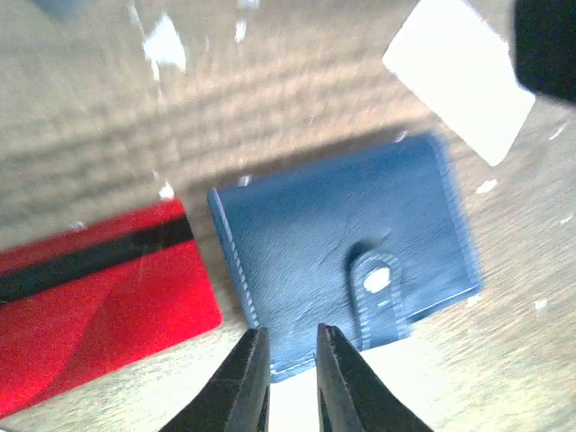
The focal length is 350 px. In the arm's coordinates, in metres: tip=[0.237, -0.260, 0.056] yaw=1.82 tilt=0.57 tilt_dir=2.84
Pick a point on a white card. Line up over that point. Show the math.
White card: at (459, 76)
Going straight down, the gripper lands at: (261, 316)
Gap right in the picture ≈ 0.107 m
Gap up in the picture ≈ 0.110 m
Picture right, in the arm's axes = (cos(yaw), sin(yaw)) = (cos(1.82), sin(1.82)) = (-0.247, 0.969)
Picture up, in the arm's axes = (-sin(yaw), cos(yaw)) = (-0.969, -0.247)
Move = gap right × picture right + gap up × picture up = 0.107 × (-0.247, 0.969) + 0.110 × (-0.969, -0.247) = (-0.133, 0.077) m
Target = tip + move = (0.237, -0.260) + (-0.133, 0.077) = (0.104, -0.183) m
Length of the move = √((-0.133)² + 0.077²) = 0.154 m
Lined up before the move (within 0.02 m)? 0.154 ≥ 0.02, so no
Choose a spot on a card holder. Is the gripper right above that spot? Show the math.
Card holder: at (346, 256)
Going straight down, the gripper lands at: (261, 316)
Gap right in the picture ≈ 0.034 m
Gap up in the picture ≈ 0.021 m
Picture right, in the arm's axes = (cos(yaw), sin(yaw)) = (cos(1.82), sin(1.82)) = (-0.247, 0.969)
Picture up, in the arm's axes = (-sin(yaw), cos(yaw)) = (-0.969, -0.247)
Move = gap right × picture right + gap up × picture up = 0.034 × (-0.247, 0.969) + 0.021 × (-0.969, -0.247) = (-0.029, 0.028) m
Target = tip + move = (0.237, -0.260) + (-0.029, 0.028) = (0.208, -0.232) m
Length of the move = √((-0.029)² + 0.028²) = 0.040 m
Lined up (within 0.02 m)? 0.040 ≥ 0.02, so no
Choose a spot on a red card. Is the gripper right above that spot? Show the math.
Red card: at (90, 297)
Going straight down, the gripper lands at: (261, 316)
Gap right in the picture ≈ -0.060 m
Gap up in the picture ≈ 0.008 m
Picture right, in the arm's axes = (cos(yaw), sin(yaw)) = (cos(1.82), sin(1.82)) = (-0.247, 0.969)
Picture up, in the arm's axes = (-sin(yaw), cos(yaw)) = (-0.969, -0.247)
Move = gap right × picture right + gap up × picture up = -0.060 × (-0.247, 0.969) + 0.008 × (-0.969, -0.247) = (0.007, -0.060) m
Target = tip + move = (0.237, -0.260) + (0.007, -0.060) = (0.244, -0.320) m
Length of the move = √(0.007² + (-0.060)²) = 0.060 m
Lined up (within 0.02 m)? 0.060 ≥ 0.02, so no
